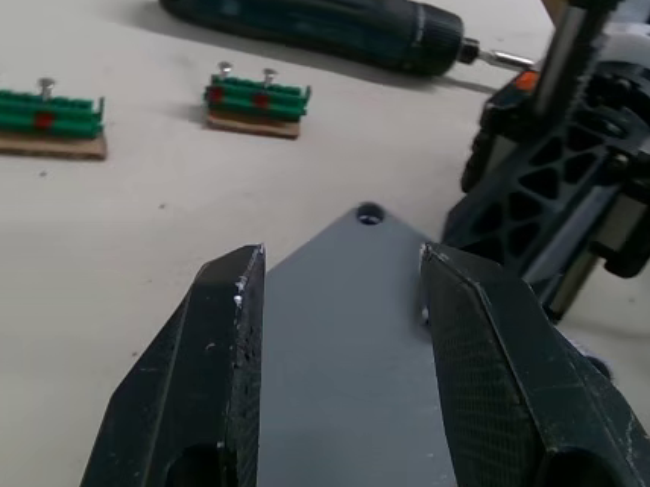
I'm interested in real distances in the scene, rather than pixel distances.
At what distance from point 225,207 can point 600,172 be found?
13.7 centimetres

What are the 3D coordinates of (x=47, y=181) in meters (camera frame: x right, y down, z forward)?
(-0.105, -0.024, 0.220)

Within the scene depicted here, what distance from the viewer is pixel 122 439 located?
0.197 ft

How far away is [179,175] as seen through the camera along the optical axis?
244mm

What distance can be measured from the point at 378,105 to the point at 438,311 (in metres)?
0.247

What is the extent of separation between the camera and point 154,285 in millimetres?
204

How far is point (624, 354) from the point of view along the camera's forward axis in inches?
9.98

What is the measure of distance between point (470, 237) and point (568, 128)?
43mm

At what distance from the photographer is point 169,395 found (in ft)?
0.206

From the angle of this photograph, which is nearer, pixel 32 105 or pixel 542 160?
pixel 542 160

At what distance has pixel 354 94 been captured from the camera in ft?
1.064

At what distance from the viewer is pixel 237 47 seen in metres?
0.321

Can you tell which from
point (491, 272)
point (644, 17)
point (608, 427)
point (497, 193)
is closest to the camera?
point (608, 427)

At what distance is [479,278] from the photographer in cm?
8.0

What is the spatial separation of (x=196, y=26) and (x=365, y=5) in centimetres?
9.4

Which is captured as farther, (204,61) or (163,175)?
(204,61)

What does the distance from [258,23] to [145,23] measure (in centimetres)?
6.2

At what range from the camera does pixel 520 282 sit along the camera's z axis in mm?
78

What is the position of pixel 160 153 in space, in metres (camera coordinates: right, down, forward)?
(-0.070, -0.038, 0.249)

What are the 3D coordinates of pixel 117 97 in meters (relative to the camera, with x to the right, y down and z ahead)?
(-0.094, -0.067, 0.264)

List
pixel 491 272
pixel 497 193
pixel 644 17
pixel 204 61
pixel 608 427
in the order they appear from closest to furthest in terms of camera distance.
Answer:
pixel 608 427 → pixel 491 272 → pixel 497 193 → pixel 644 17 → pixel 204 61

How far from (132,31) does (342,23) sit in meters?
0.112

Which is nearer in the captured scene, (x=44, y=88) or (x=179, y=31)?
(x=44, y=88)
